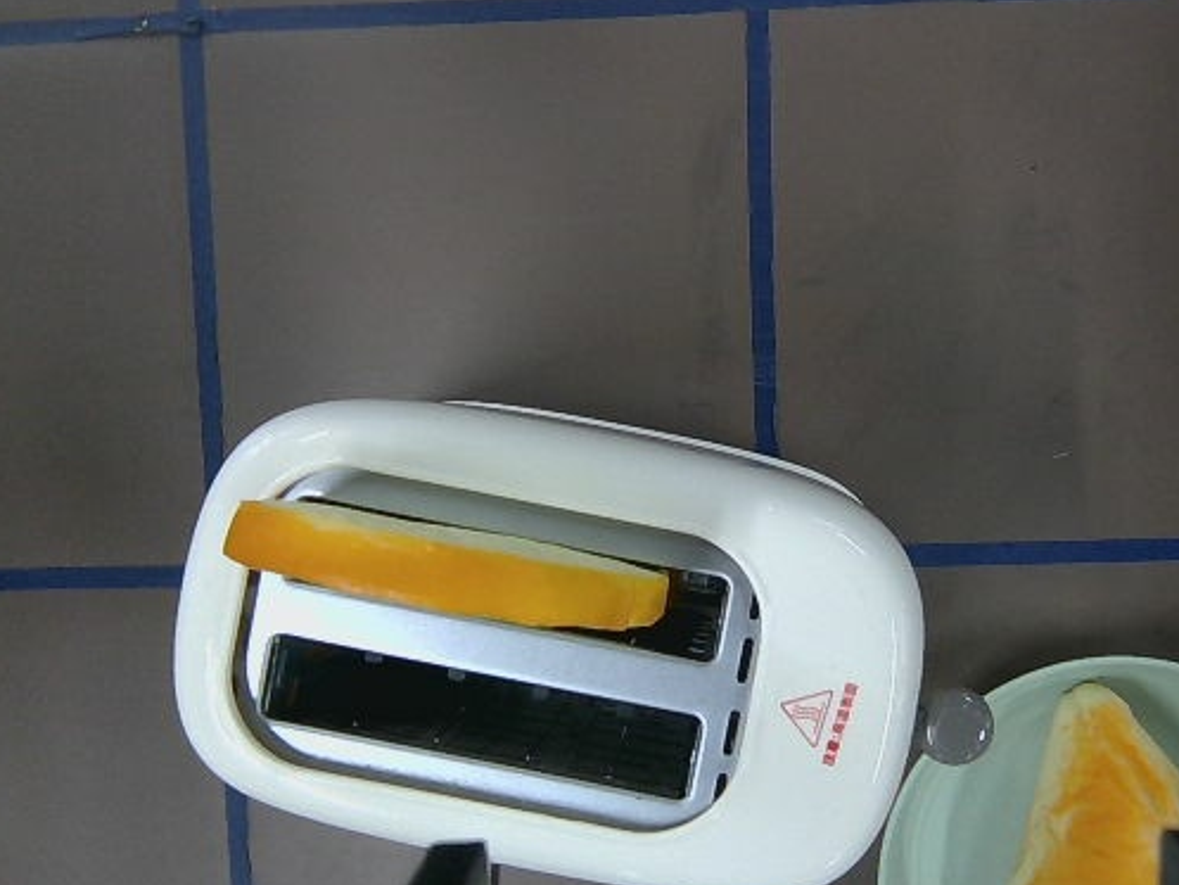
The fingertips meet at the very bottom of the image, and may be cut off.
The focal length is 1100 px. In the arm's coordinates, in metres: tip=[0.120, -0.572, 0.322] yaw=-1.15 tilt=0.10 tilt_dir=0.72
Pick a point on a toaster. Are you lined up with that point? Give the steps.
Toaster: at (803, 580)
Going straight down, the gripper lands at: (794, 648)
Offset right in the image ≈ 0.003 m
Offset up in the image ≈ 0.019 m
Image right, in the arm's axes = (cos(yaw), sin(yaw)) = (cos(-1.15), sin(-1.15)) = (0.408, -0.913)
Image up, in the arm's axes = (-sin(yaw), cos(yaw)) = (0.913, 0.408)
Move = offset right × image right + offset up × image up = 0.003 × (0.408, -0.913) + 0.019 × (0.913, 0.408) = (0.019, 0.005) m
Target = tip + move = (0.120, -0.572) + (0.019, 0.005) = (0.139, -0.567) m
Length of the move = √(0.019² + 0.005²) = 0.01965 m
Lined up (within 0.02 m)? 0.01965 < 0.02, so yes
